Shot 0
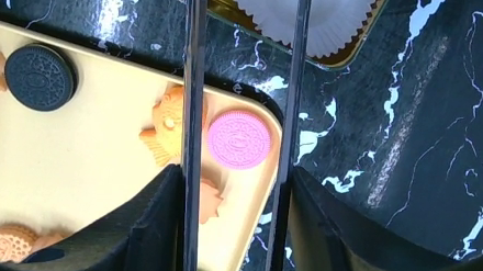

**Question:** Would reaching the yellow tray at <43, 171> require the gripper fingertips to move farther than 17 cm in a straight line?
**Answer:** yes

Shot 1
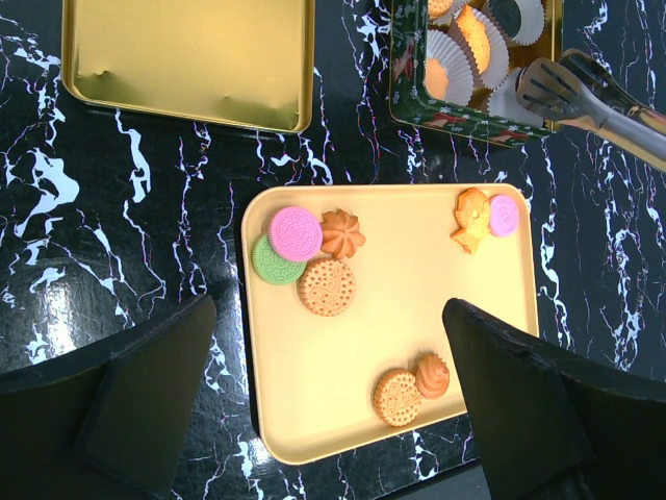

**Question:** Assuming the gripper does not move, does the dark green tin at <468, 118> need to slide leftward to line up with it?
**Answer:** yes

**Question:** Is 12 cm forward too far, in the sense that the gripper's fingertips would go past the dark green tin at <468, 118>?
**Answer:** no

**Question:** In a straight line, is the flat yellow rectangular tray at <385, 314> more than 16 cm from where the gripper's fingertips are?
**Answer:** yes

